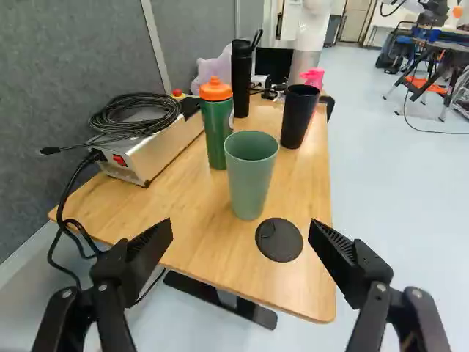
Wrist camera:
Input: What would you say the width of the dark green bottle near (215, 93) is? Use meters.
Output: 0.061 m
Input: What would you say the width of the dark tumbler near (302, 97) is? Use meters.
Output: 0.074 m
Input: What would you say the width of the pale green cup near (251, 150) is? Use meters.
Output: 0.070 m
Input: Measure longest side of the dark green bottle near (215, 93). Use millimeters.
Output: 212 mm
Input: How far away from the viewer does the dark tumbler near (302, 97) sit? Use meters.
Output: 0.434 m
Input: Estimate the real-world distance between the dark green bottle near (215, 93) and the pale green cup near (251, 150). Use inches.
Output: 5.3 in
